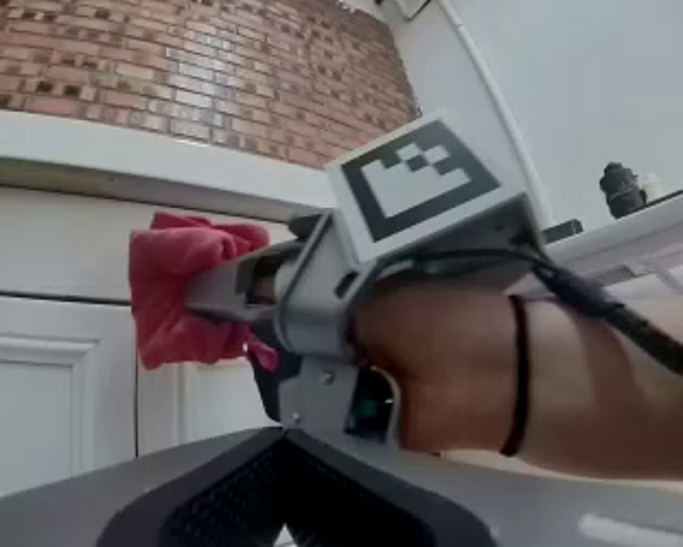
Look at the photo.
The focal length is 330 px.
Which one is farther, camera-wise: the cloth @ (158, 303) or point (462, 3)? Answer: Point (462, 3).
what is distance of point (355, 49) to the camera
In m, please. Answer: 1.42 m.
Is point (419, 7) more than 0.77 m from where the picture was taken? Answer: Yes.
